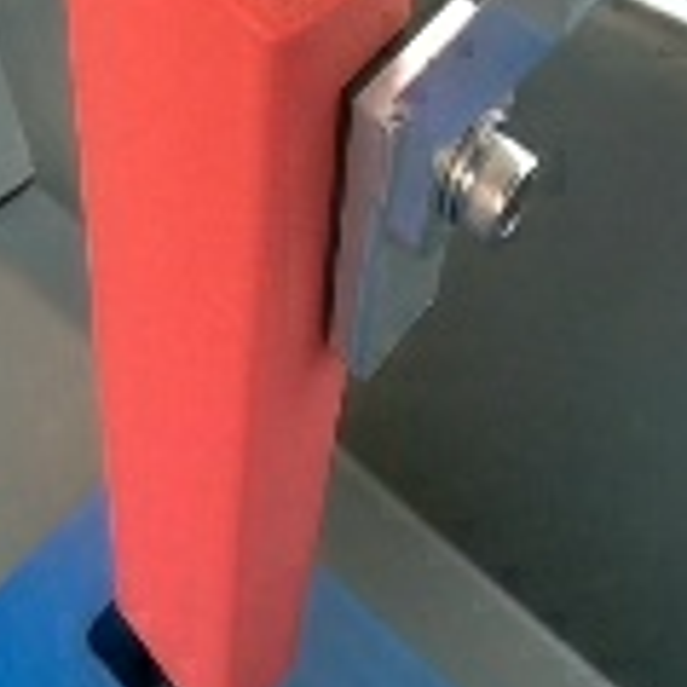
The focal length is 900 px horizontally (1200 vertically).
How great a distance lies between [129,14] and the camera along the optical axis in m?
0.116

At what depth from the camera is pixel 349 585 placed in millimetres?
319

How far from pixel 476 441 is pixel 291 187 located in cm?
21.3

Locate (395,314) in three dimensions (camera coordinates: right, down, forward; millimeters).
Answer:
(7, -3, 138)

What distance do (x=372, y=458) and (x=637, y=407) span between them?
10.1cm

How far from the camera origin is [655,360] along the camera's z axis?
0.918 feet

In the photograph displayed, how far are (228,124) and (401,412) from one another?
9.01 inches

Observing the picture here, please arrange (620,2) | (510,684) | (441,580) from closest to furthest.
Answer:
(620,2)
(510,684)
(441,580)

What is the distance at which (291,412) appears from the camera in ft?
0.493

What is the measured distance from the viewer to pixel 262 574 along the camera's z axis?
0.176 m

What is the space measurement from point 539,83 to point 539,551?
0.116 metres

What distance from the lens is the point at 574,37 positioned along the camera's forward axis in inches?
10.74

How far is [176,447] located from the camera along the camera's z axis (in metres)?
0.159

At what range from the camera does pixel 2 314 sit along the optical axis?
38.1cm

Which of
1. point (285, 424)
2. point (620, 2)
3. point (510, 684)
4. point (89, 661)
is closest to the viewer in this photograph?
point (285, 424)

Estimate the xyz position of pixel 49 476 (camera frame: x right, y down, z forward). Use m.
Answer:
(-0.113, 0.038, 0.334)

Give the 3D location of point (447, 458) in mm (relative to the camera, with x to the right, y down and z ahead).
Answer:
(36, 31, 328)

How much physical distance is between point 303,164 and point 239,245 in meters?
0.012

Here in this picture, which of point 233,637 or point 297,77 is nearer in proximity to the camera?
point 297,77

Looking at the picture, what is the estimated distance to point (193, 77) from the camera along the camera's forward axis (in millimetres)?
113

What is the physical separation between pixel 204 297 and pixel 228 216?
1.5 centimetres

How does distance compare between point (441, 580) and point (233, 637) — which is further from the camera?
point (441, 580)

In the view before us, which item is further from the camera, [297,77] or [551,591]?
[551,591]
